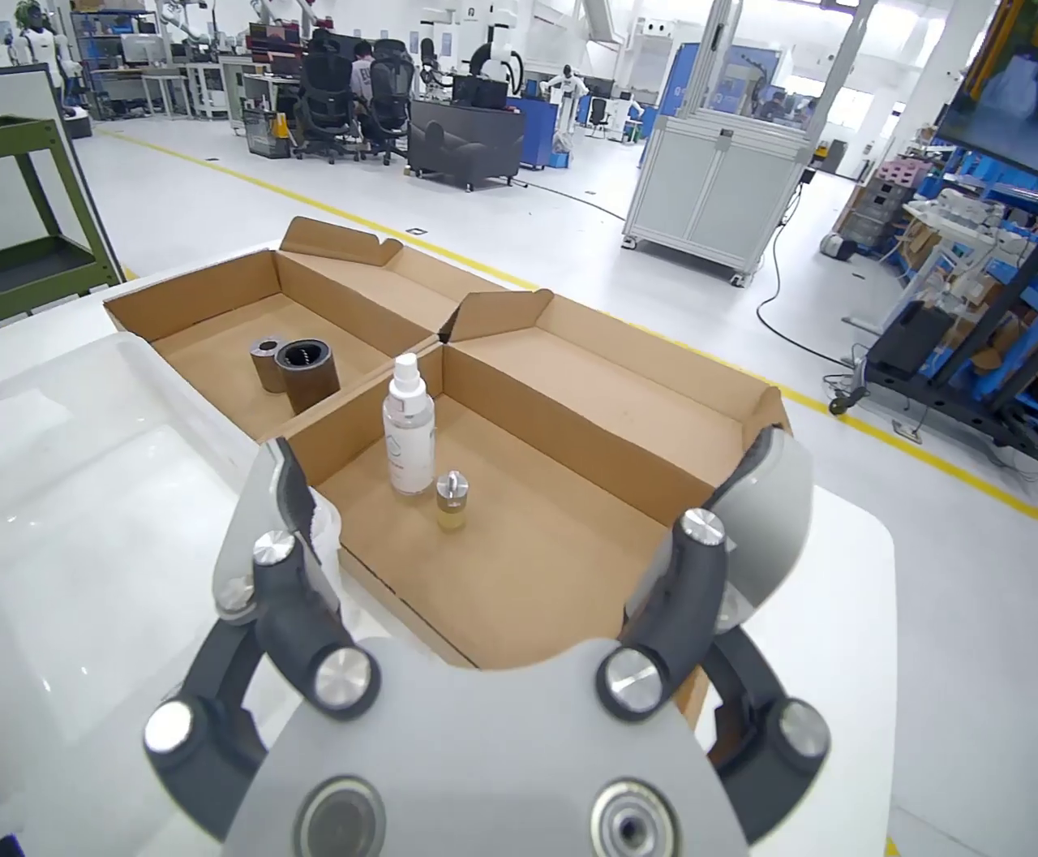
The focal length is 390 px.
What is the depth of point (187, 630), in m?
0.255
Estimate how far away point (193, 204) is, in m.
2.411
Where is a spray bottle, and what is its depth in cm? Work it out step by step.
Position in the image: (408, 431)
Endpoints: (383, 424), (435, 424)
Size in pixels = 435 - 383 = 52 px
Actual size ~ 3.8 cm
Distance = focal length * actual size / size in pixels = 390 * 3.8 / 52 = 28.5 cm
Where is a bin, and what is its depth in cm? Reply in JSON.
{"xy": [96, 486], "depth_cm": 32.1}
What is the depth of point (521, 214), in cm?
301.1
